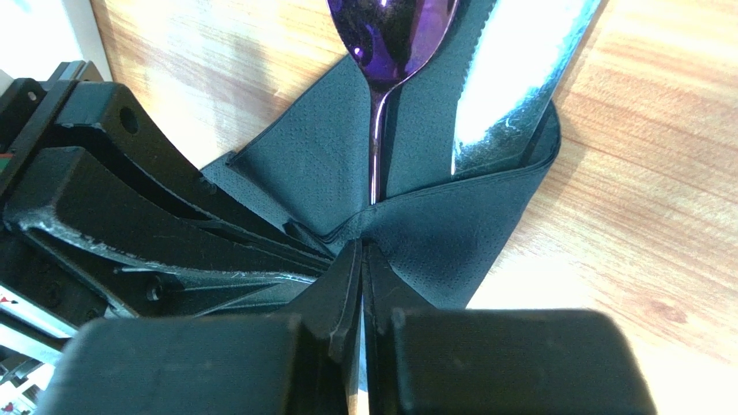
Prompt: Which object, the point at x=178, y=230 or the silver knife at x=520, y=78, has more distance to the camera?
Response: the point at x=178, y=230

Prompt: Could you estimate how far the purple spoon at x=394, y=35 is from the camera?
Response: 98 mm

Prompt: Identify the one closer to the camera: the point at x=624, y=218 or the point at x=191, y=227.
Response: the point at x=624, y=218

Prompt: Camera-wise, the point at x=337, y=245 or the point at x=483, y=146, which is closer?
Response: the point at x=483, y=146

Prompt: Checking: how far is the point at x=103, y=235 from my camera right now?
Response: 93 mm

